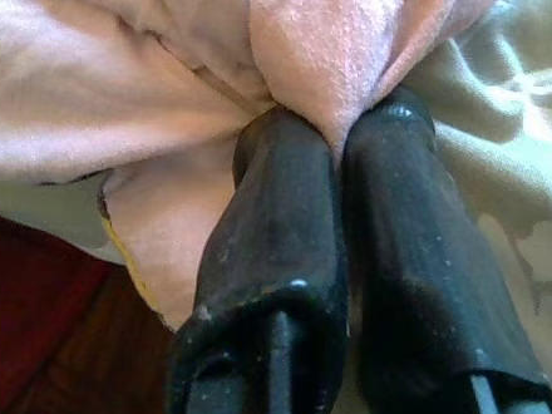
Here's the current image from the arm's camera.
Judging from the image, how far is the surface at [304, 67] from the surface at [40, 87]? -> 56 mm.
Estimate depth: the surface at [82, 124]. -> 103 mm.
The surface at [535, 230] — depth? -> 92 mm.
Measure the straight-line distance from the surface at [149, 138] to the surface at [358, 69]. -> 43 mm.
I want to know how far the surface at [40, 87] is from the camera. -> 101 mm.
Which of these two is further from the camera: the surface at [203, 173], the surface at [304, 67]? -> The surface at [203, 173].
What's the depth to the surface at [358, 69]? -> 77 mm.
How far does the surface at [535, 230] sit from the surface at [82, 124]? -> 91 mm.
